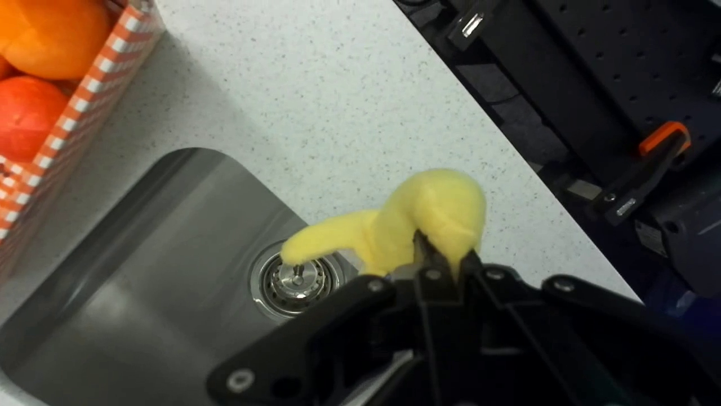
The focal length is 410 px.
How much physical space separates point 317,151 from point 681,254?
35.7 cm

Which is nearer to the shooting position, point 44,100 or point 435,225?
point 435,225

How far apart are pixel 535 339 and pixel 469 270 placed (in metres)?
0.046

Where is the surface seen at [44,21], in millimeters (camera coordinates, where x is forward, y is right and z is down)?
(212, -163, -94)

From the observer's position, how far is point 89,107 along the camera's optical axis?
193 mm

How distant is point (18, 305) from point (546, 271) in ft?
1.352

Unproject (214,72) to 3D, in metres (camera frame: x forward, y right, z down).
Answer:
(0.274, -0.098, -0.088)

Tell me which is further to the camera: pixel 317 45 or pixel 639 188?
pixel 639 188

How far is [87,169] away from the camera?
0.935 feet

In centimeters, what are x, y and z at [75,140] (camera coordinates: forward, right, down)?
(21.1, -14.7, -3.3)

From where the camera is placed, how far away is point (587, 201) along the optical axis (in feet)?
1.299

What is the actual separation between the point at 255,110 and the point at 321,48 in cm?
6.1

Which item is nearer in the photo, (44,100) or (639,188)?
(44,100)

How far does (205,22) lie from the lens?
265mm

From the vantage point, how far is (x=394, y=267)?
0.598 ft

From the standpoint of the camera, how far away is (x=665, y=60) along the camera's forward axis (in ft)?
1.193

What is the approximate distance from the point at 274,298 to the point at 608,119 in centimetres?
40.3

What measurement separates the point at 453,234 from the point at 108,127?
0.250m

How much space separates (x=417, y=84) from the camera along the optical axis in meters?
0.289

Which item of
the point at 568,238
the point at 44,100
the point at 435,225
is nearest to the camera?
the point at 435,225

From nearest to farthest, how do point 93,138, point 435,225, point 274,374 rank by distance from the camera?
point 274,374 < point 435,225 < point 93,138

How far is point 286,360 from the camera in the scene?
0.091 m

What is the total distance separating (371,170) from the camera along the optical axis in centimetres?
30.3
